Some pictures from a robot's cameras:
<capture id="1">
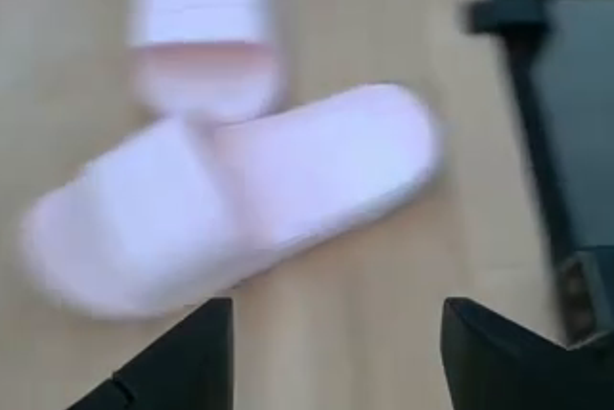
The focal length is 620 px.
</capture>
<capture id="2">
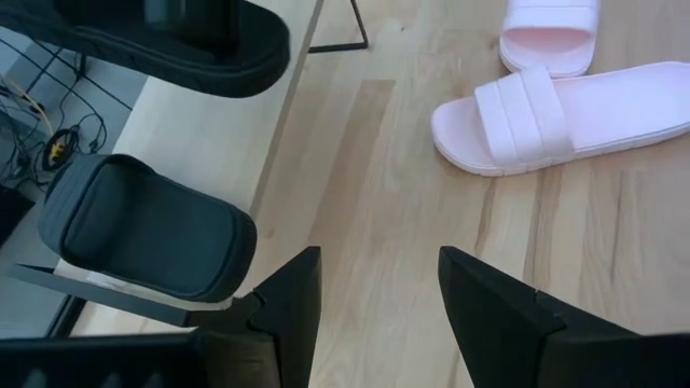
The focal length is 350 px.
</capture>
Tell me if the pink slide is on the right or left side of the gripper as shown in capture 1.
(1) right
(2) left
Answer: (2)
